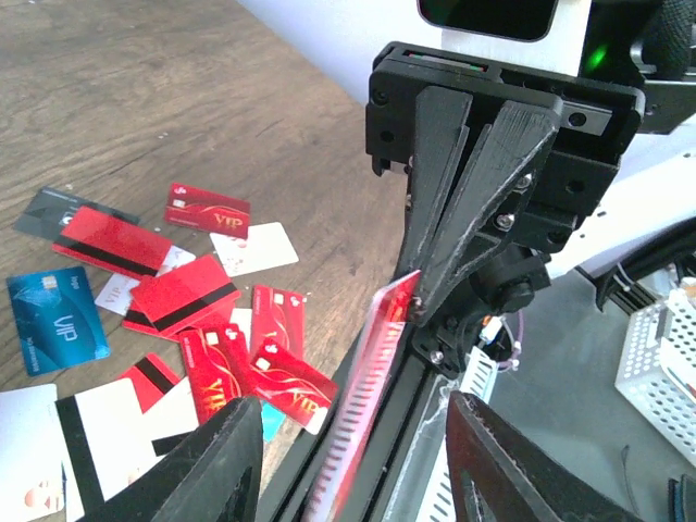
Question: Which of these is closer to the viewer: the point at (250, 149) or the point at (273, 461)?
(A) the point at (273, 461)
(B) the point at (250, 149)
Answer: A

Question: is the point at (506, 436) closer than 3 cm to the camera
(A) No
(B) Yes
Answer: A

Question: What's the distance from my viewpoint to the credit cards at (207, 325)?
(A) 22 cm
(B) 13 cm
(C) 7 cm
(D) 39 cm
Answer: D

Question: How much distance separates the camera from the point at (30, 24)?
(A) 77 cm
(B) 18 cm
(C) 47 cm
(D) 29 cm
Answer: C

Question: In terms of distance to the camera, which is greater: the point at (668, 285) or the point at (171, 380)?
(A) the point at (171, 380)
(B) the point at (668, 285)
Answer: B

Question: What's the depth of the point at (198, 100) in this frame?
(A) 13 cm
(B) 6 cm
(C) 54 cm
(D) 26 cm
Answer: C

